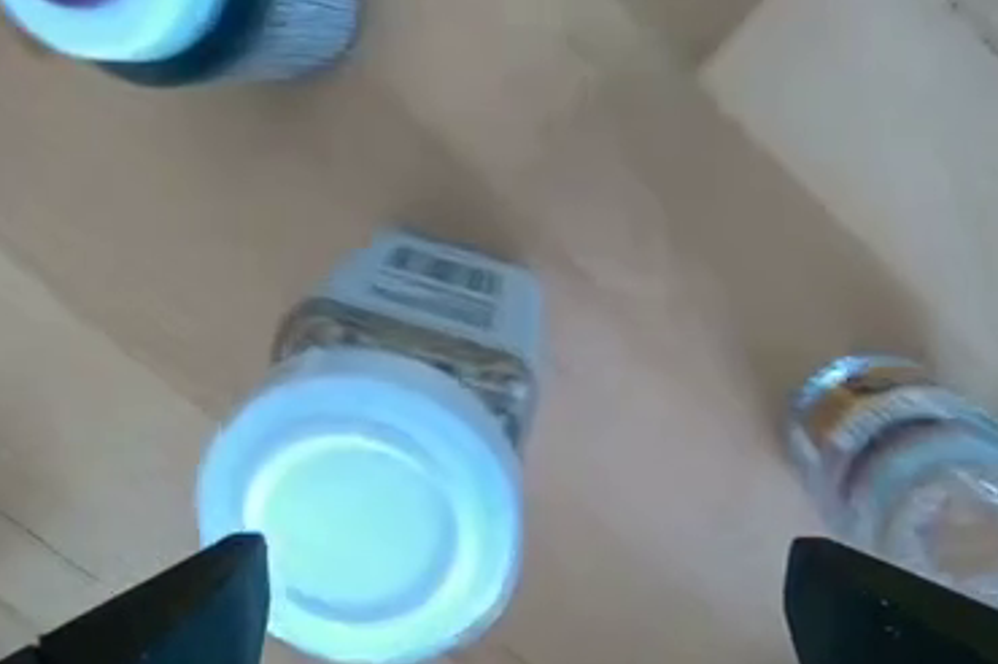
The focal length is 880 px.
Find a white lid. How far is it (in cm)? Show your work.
Location: (360, 468)
Edges: (257, 397), (484, 625)
Size in pixels = sqrt((484 - 257)^2 + (625 - 397)^2) = 322 px
Actual size: about 4.5 cm
Distance from the camera = focal length * actual size / size in pixels = 880 * 4.5 / 322 = 12.3 cm
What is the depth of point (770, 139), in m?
0.20
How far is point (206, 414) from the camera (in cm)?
23.5
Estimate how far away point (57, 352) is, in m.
0.23
